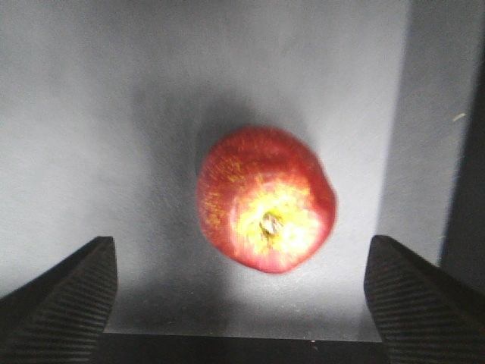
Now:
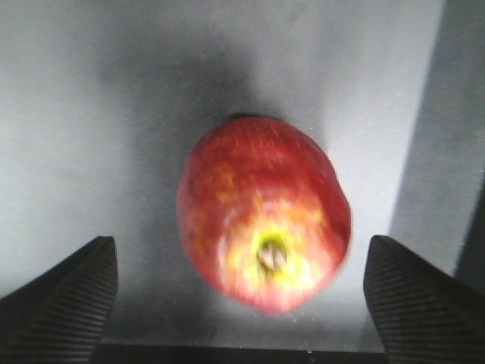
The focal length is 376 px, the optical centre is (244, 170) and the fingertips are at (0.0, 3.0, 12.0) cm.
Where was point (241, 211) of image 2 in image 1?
[247, 189]
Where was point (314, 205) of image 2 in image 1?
[303, 184]
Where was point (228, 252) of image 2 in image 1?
[237, 221]
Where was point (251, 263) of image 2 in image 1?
[255, 229]
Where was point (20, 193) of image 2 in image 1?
[63, 196]
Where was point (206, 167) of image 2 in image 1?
[219, 160]
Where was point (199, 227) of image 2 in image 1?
[215, 203]
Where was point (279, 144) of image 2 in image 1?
[275, 141]
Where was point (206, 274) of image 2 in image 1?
[220, 242]
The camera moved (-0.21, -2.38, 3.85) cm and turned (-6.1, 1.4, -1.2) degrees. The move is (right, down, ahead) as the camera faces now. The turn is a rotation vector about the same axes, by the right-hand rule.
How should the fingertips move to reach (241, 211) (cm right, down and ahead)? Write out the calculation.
In image 1: (247, 189)
Lens distortion: small
Without the rotation = (247, 189) rotated by (6.1, -1.4, 1.2) degrees = (238, 149)
Disparity in y = 149 − 211 = -62 px
Pixels from centre = 149 − 170 = -21 px
Depth = (focal length × move down − pixels from centre × move ahead) ÷ disparity = (376 × (-2.38) − (-21) × 3.85) ÷ (-62) = (-894.88 − (-80.85)) ÷ (-62) = -814.03 ÷ (-62) = 13.1 cm
Right of the camera = (x − centre x) × depth ÷ focal length = (241 − 244) × 13.1 ÷ 376 = -0.1 cm
Down from the camera = (y − centre y) × depth ÷ focal length = (211 − 170) × 13.1 ÷ 376 = 1.4 cm
Offset = (right, down, depth) − fingertips = (-0.1, 1.4, 13.1) − (0.0, 3.0, 12.0) = (-0.1, -1.6, 1.1) cm
Between the fingers? no
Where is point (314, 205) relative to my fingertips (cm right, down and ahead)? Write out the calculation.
In image 1: (303, 184)
Lens distortion: small
Without the rotation = (303, 184) rotated by (6.1, -1.4, 1.2) degrees = (294, 145)
Disparity in y = 145 − 205 = -60 px
Pixels from centre = 145 − 170 = -25 px
Depth = (focal length × move down − pixels from centre × move ahead) ÷ disparity = (376 × (-2.38) − (-25) × 3.85) ÷ (-60) = (-894.88 − (-96.25)) ÷ (-60) = -798.63 ÷ (-60) = 13.3 cm
Right of the camera = (x − centre x) × depth ÷ focal length = (314 − 244) × 13.3 ÷ 376 = 2.5 cm
Down from the camera = (y − centre y) × depth ÷ focal length = (205 − 170) × 13.3 ÷ 376 = 1.2 cm
Offset = (right, down, depth) − fingertips = (2.5, 1.2, 13.3) − (0.0, 3.0, 12.0) = (2.5, -1.8, 1.3) cm
Between the fingers? no
